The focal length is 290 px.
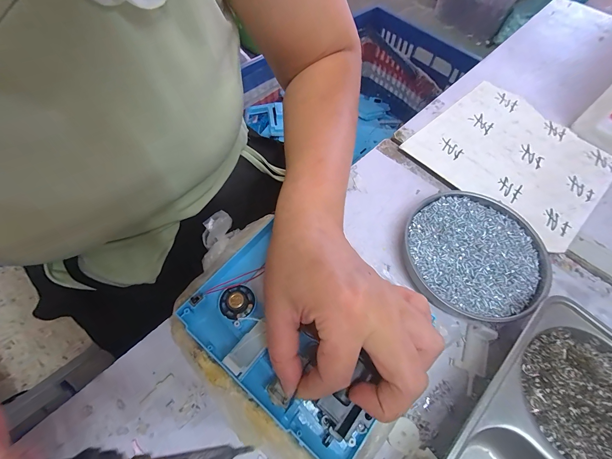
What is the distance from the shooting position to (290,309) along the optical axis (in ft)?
0.577

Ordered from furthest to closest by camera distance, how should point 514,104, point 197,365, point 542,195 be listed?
point 514,104 → point 542,195 → point 197,365

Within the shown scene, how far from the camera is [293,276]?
17.3cm

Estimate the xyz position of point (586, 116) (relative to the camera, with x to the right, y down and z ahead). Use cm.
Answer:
(37.9, -15.2, 38.5)

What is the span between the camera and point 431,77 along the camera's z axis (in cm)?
102.8

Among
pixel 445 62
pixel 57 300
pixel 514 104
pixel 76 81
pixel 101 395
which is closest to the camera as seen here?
pixel 76 81

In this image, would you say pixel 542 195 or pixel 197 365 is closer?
pixel 197 365

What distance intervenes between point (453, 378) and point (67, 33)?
355mm

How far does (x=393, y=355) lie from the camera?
0.159 m

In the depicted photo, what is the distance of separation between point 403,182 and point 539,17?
0.544 meters

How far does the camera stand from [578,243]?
312mm

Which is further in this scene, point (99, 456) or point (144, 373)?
point (144, 373)

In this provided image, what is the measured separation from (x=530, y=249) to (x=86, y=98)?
0.387 m

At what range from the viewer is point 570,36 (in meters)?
0.524

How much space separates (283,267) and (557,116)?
48.1 cm

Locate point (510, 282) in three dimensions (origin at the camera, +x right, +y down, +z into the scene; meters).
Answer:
(0.196, 0.051, 0.274)

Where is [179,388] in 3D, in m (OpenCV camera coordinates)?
(-0.105, 0.131, 0.236)

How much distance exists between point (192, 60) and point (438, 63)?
3.659 ft

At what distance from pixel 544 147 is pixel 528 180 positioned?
7.3 centimetres

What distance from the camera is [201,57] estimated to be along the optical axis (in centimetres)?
19.3

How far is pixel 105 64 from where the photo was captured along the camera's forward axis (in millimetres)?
164

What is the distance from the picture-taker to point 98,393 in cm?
23.2

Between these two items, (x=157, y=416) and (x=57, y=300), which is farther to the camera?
(x=57, y=300)
